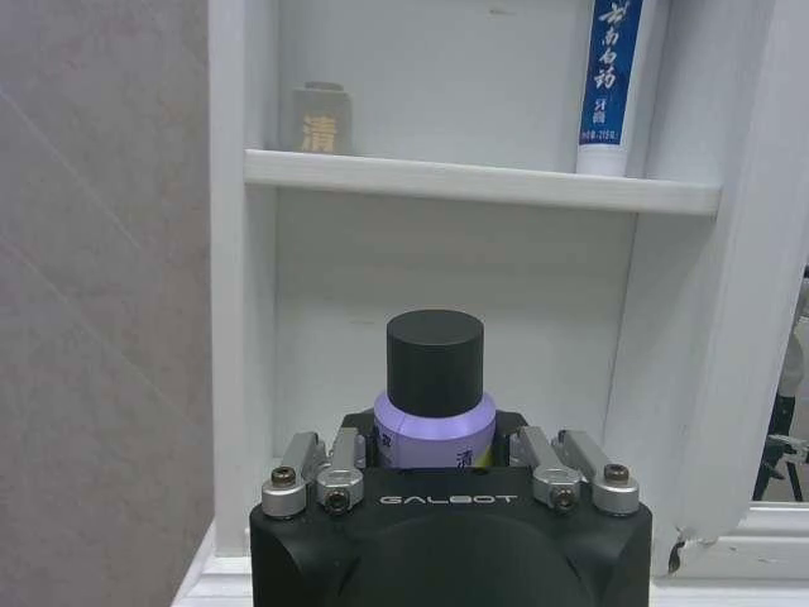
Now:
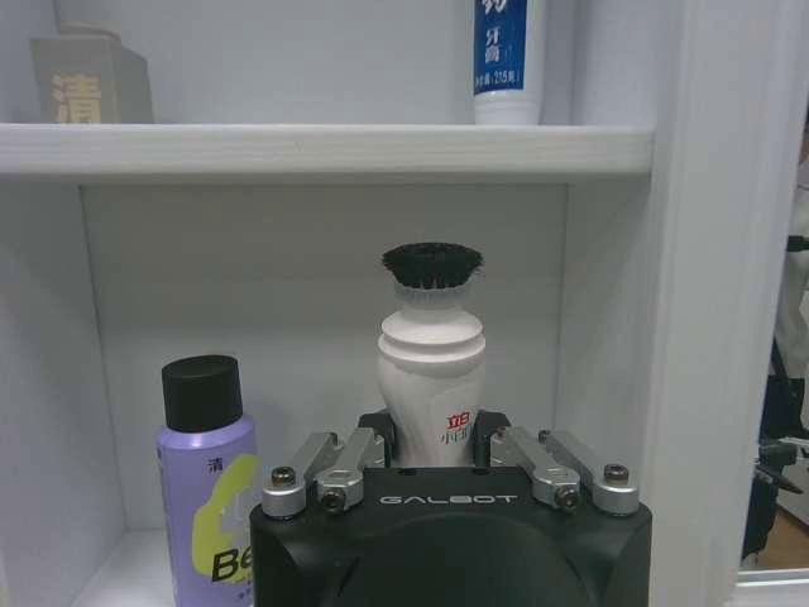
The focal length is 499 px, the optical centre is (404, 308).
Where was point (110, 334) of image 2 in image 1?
[279, 302]
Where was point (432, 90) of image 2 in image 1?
[544, 135]
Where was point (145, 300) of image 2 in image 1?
[309, 278]
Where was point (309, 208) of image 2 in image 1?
[441, 216]
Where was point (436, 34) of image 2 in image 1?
[551, 94]
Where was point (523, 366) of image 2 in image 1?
[589, 348]
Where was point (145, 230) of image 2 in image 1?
[316, 224]
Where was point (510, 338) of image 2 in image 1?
[580, 326]
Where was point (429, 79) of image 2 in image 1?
[542, 126]
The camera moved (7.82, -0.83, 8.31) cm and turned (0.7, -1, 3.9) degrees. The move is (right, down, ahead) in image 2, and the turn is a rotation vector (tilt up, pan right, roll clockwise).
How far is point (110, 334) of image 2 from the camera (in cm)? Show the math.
Same point in image 1: (279, 302)
Lens distortion: small
With the camera's turn undone = (279, 302) rotated by (-0.7, 1, -3.9) degrees = (288, 316)
Shift in x = 288 - 110 = 178 px
Pixels from centre = 288 - 404 = -116 px
Depth = (focal length * move right - pixels from centre * move ahead) / shift = (499 * 7.82 - (-116) * 8.31) / 178 = (3902.18 - (-963.96)) / 178 = 4866.14 / 178 = 27.3 cm
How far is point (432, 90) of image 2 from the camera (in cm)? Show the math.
Same point in image 1: (544, 135)
Lens distortion: small
With the camera's turn undone = (544, 135) rotated by (-0.7, 1, -3.9) degrees = (541, 132)
Shift in x = 541 - 432 = 109 px
Pixels from centre = 541 - 404 = 137 px
Depth = (focal length * move right - pixels from centre * move ahead) / shift = (499 * 7.82 - 137 * 8.31) / 109 = (3902.18 - 1138.47) / 109 = 2763.71 / 109 = 25.4 cm
